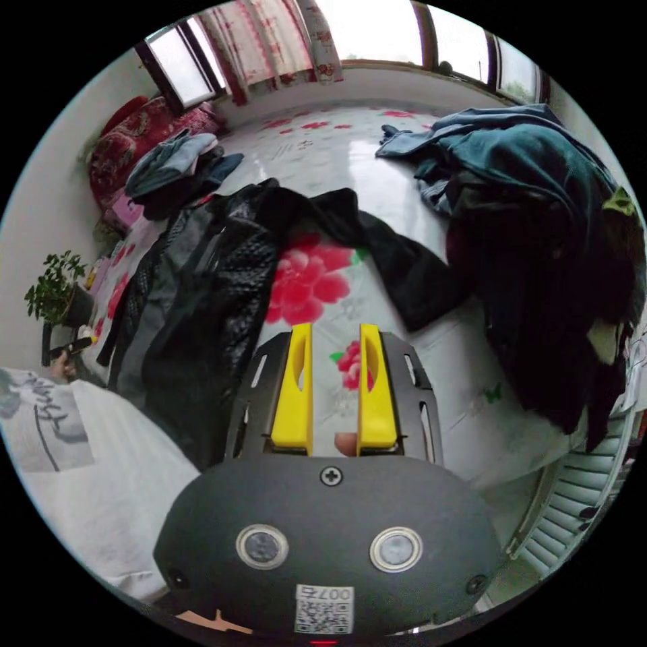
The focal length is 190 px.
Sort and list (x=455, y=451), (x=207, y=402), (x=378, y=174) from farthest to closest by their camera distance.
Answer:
(x=378, y=174)
(x=207, y=402)
(x=455, y=451)

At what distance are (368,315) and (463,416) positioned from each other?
0.251 metres

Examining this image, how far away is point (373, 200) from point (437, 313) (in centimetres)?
35.1

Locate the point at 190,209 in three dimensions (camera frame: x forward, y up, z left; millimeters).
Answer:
(585, 495, 548)

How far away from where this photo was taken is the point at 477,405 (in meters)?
0.249

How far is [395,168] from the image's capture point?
476 mm

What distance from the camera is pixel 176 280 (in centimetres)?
44.0

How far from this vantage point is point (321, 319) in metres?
0.348

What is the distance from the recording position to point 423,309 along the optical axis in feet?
1.003

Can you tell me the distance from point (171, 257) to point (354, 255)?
1.897 ft

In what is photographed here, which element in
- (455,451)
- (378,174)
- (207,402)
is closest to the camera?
(455,451)

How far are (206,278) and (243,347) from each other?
0.226 m

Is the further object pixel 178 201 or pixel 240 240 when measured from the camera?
pixel 178 201

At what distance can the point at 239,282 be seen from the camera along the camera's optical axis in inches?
14.75

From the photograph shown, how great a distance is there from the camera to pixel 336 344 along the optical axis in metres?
0.328

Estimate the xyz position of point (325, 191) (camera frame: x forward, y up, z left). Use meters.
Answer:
(0.478, 0.409, -0.014)

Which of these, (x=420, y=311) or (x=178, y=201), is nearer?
(x=420, y=311)

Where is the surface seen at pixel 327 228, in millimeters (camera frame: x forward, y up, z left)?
(399, 228, -14)

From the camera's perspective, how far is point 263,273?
15.03 inches

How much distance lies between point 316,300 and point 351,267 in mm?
100

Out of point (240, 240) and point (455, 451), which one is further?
point (240, 240)

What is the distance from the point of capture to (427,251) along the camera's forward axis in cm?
33.1

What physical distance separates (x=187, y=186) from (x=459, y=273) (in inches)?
41.04
